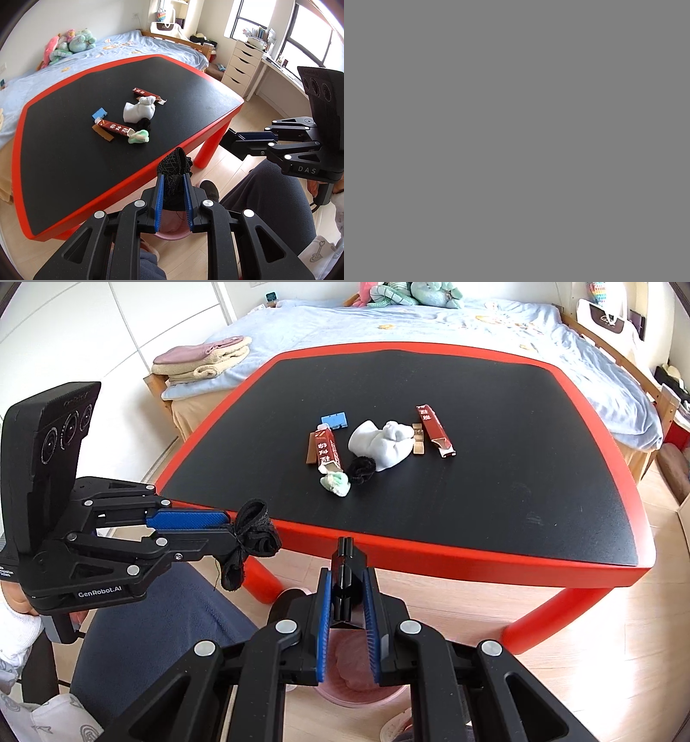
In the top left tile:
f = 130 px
d(the red-rimmed black table at pixel x=64, y=172, the pink plastic waste bin at pixel x=172, y=228) (millimeters):
500
d(the surface at x=100, y=169, the surface at x=223, y=254) (millimeters):
204
d(the surface at x=125, y=136, the surface at x=111, y=74) (millimeters):
304
d(the surface at x=139, y=69, the surface at x=179, y=202) (millimeters):
462
